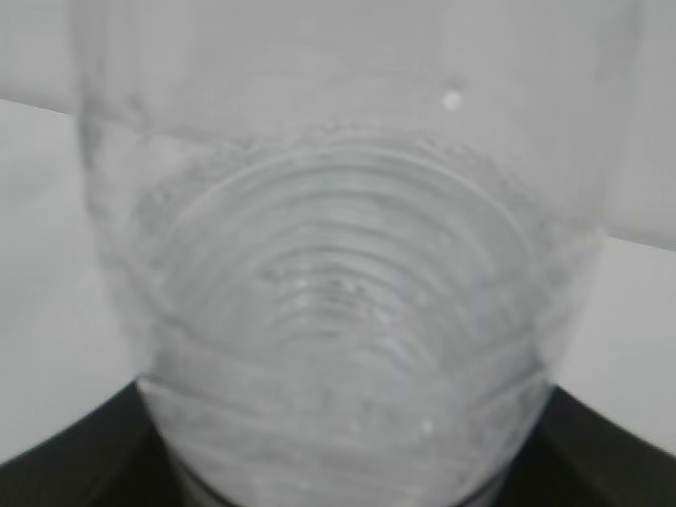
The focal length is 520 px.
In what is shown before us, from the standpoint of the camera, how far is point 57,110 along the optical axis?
601 mm

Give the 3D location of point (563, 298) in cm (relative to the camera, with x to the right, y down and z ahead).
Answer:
(14.7, 4.2, 34.4)

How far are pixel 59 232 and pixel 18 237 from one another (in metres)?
0.030

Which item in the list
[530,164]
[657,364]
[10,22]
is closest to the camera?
[657,364]

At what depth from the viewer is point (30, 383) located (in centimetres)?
29.5

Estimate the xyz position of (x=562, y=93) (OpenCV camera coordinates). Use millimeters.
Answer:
(160, -102, 376)

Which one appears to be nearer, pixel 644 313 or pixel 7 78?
pixel 644 313

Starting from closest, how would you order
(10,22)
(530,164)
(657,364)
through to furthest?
(657,364), (530,164), (10,22)

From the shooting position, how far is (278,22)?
1.419 feet

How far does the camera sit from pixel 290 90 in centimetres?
44.9

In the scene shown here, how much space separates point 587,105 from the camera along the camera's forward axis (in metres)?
0.375

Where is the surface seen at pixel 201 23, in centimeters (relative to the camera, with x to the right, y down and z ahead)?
(-12.2, -18.5, 45.8)

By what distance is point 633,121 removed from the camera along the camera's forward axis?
36.9 centimetres

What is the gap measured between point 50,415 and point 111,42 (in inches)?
13.89

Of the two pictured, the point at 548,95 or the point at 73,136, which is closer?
the point at 548,95

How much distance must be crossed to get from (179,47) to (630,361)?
1.409 feet

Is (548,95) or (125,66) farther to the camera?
(125,66)

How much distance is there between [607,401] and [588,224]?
0.163 m

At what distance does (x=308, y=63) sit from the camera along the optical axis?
43.7 cm

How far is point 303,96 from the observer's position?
1.465ft

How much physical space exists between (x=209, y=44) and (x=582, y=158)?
1.065 feet

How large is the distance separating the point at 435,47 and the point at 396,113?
0.192 feet

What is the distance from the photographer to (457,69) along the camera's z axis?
1.299ft
